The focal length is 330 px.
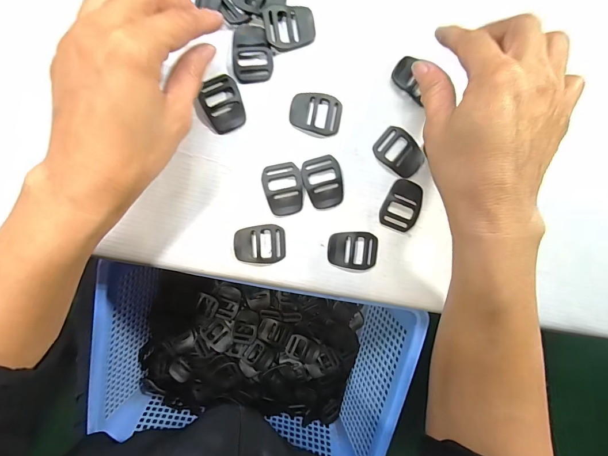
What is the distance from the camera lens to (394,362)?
1.093 feet

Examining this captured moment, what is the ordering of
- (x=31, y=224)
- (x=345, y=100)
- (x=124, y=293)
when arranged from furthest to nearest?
1. (x=124, y=293)
2. (x=345, y=100)
3. (x=31, y=224)

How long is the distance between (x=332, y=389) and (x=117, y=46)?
0.405 meters

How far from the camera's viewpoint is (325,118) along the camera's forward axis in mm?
251

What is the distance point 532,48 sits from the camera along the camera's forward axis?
0.631 ft

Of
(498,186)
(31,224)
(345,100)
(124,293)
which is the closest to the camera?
(31,224)

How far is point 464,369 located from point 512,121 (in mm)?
154

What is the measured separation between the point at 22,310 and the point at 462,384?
27.2 cm

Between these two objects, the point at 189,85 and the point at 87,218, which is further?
the point at 189,85

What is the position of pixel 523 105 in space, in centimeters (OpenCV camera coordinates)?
(11.3, -6.3, 18.0)

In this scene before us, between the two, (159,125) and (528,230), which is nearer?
(159,125)

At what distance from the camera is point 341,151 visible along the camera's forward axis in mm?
254

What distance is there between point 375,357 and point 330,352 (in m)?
0.054

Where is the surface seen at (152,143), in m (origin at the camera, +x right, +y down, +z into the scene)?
(-0.077, -0.043, 0.164)

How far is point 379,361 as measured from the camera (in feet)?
1.178

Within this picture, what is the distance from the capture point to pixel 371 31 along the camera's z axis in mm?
261

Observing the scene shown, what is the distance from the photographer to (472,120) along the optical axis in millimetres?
185

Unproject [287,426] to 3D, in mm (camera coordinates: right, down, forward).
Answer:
(-21, 246, 397)

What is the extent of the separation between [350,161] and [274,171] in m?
0.058

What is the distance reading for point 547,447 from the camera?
0.717 ft

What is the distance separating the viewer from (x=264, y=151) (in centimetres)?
24.6

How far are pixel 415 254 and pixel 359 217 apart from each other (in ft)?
0.178
